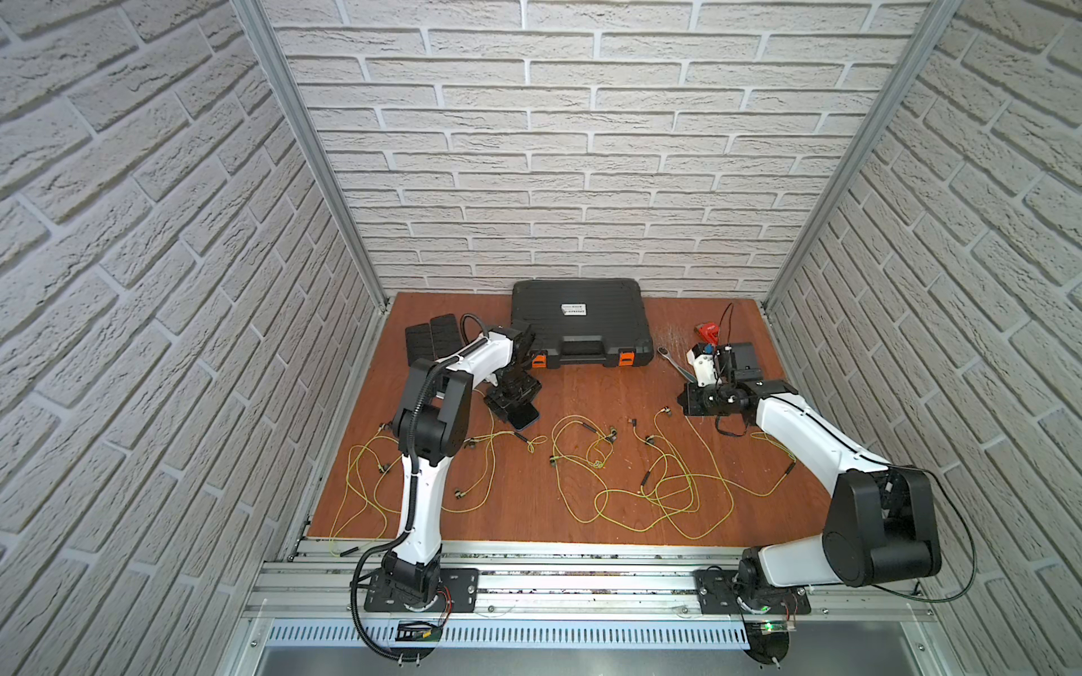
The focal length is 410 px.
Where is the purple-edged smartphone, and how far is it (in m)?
(419, 346), 1.112 m
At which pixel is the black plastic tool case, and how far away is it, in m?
(599, 317), 1.099 m
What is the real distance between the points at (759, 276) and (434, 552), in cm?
110.4
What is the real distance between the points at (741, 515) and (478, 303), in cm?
87.7
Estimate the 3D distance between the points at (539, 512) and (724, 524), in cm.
38.3
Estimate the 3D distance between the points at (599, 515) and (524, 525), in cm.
15.6
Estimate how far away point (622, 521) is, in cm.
84.0
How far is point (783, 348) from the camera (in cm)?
119.8
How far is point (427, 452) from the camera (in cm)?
58.9
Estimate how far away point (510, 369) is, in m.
0.841
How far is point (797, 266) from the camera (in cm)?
112.6
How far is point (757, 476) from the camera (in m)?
0.905
